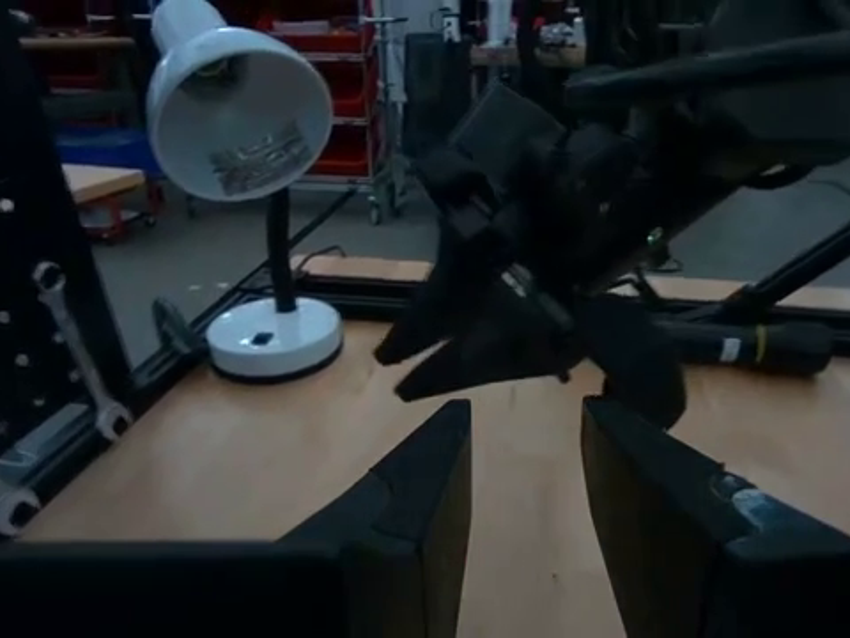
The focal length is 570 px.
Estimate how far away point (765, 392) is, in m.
0.517
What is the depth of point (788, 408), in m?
0.495
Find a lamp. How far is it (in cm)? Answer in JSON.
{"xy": [241, 108], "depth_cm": 45.9}
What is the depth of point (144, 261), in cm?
278.8
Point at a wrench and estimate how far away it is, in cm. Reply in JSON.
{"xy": [48, 273], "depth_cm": 39.3}
